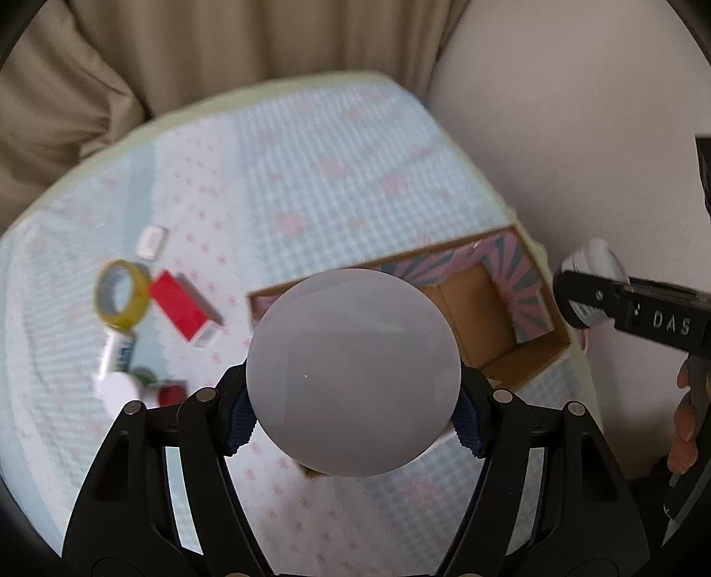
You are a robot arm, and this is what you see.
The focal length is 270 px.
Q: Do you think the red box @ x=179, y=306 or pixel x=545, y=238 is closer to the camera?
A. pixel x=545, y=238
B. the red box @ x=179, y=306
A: B. the red box @ x=179, y=306
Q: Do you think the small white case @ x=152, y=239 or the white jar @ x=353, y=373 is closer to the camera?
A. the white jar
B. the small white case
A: A. the white jar
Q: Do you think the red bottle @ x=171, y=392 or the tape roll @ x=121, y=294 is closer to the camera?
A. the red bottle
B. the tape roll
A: A. the red bottle
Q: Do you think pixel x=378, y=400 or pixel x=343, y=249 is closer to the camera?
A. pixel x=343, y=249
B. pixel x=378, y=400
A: B. pixel x=378, y=400
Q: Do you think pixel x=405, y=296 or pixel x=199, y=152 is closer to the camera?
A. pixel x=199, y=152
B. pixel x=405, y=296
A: B. pixel x=405, y=296
